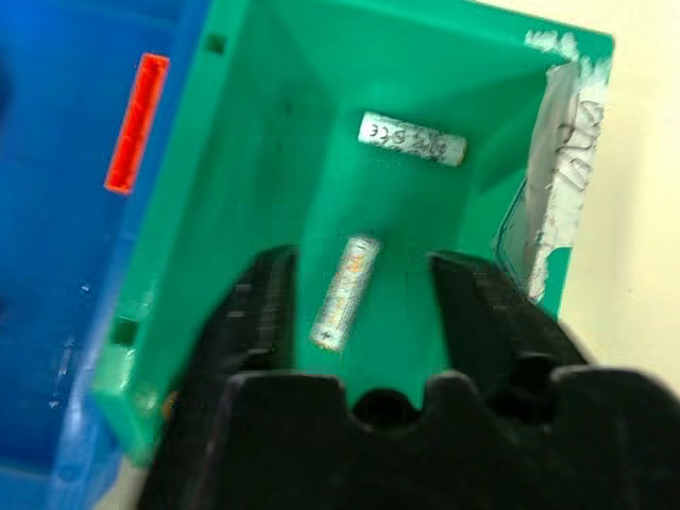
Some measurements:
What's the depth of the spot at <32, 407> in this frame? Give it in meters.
It's roughly 0.197 m from the lens.

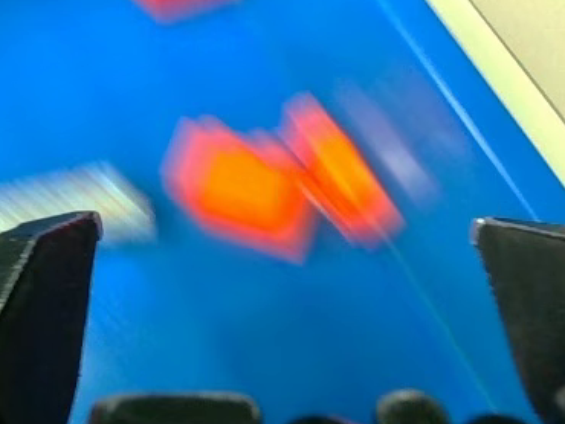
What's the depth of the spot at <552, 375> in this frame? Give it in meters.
It's roughly 0.081 m from the lens.

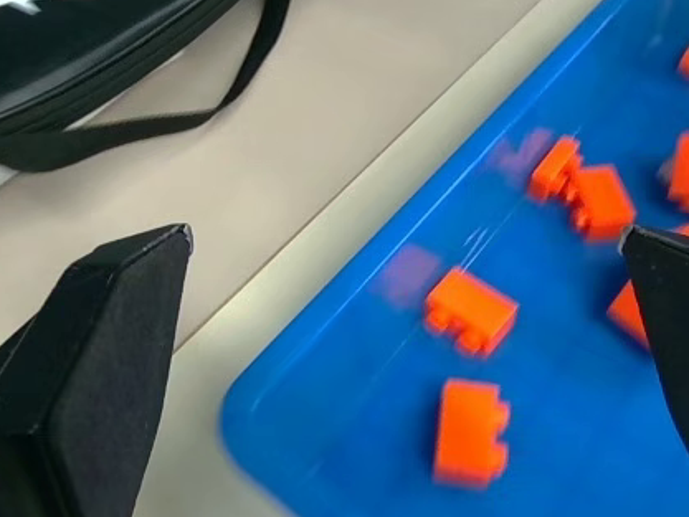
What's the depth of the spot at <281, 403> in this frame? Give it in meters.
It's roughly 0.187 m from the lens.

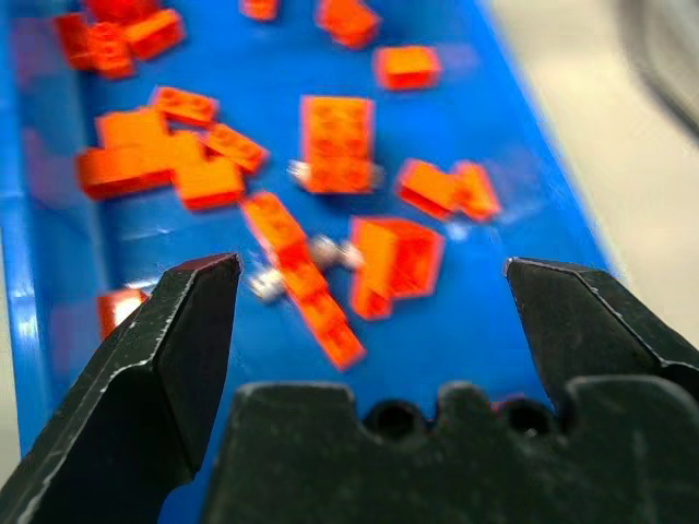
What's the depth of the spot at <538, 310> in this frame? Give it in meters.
It's roughly 0.090 m from the lens.

